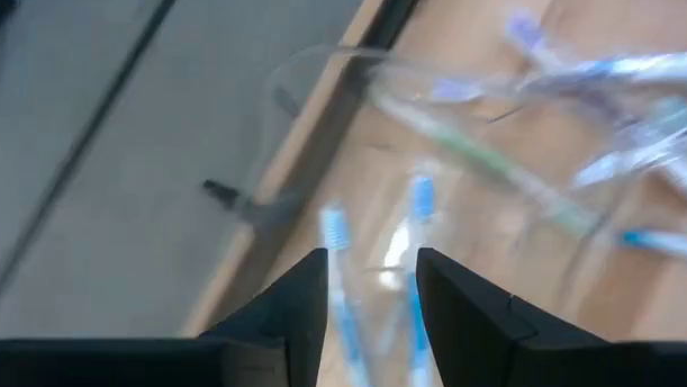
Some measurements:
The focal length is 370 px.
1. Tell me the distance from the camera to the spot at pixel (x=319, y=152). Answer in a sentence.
It's roughly 281 mm from the lens.
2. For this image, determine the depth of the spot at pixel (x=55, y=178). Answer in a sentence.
It's about 1298 mm away.
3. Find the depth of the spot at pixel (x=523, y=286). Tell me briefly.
About 232 mm.
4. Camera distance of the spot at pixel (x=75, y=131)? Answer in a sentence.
It's roughly 1315 mm from the lens.
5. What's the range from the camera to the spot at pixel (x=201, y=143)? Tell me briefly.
Roughly 1154 mm.
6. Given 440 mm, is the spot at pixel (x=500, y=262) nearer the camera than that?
yes
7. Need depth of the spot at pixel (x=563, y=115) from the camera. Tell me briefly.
Somewhere near 249 mm.
